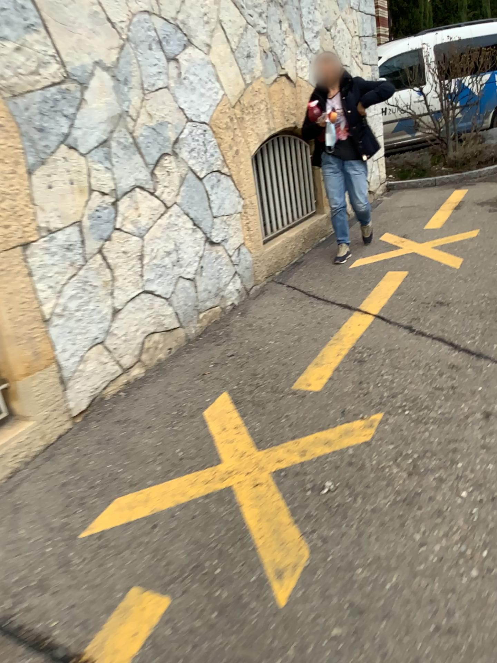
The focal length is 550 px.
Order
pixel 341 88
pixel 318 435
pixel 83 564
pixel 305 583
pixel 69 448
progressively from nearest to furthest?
pixel 305 583 < pixel 83 564 < pixel 318 435 < pixel 69 448 < pixel 341 88

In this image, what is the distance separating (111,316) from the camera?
2.79m

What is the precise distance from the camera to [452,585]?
4.90 feet

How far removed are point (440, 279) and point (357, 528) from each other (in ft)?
7.88

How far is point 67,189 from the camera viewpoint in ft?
8.19

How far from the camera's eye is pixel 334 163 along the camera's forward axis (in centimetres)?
423

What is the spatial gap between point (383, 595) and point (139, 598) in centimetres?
70

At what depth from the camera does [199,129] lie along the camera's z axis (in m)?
3.38

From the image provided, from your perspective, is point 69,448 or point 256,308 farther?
point 256,308

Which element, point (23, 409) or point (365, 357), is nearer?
point (23, 409)

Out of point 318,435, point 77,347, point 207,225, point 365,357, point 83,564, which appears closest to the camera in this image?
point 83,564

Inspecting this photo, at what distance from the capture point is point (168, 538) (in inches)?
72.2

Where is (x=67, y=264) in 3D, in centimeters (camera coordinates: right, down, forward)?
(-83, -28, 251)

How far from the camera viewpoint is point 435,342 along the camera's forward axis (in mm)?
2861

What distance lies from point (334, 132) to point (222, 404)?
2519 millimetres

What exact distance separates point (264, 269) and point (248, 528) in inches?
104

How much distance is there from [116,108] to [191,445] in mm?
1694

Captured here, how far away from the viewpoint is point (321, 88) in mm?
4105

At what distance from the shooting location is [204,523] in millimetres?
1882

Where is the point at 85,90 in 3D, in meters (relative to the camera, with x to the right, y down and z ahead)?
(-0.76, -1.09, 2.56)

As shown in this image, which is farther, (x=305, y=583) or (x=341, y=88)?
(x=341, y=88)

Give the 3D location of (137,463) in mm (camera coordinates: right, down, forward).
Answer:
(-454, 574, 2256)

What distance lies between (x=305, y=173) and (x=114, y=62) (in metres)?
2.56
